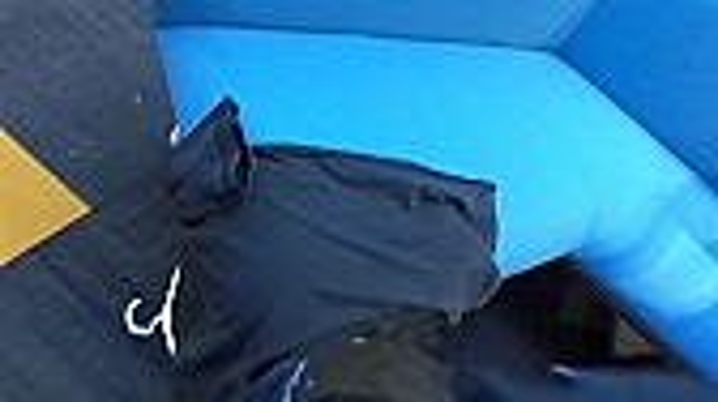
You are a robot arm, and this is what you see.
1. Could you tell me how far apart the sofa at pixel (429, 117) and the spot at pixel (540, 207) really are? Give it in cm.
25.8
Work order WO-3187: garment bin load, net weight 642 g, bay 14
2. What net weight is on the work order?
The net weight listed is 642 g.
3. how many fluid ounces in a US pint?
16 fluid ounces
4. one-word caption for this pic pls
Clothing
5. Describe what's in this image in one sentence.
A dark, crumpled piece of clothing lies against a bright blue surface, with a dark grey floor and a yellow patch on the left.
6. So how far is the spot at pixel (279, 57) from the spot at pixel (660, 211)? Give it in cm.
84.6
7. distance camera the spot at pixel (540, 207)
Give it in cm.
68.9
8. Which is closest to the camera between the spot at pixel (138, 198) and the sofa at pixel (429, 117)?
sofa at pixel (429, 117)
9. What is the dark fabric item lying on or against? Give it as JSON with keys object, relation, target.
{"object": "dark fabric item", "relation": "on", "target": "bright blue surface"}
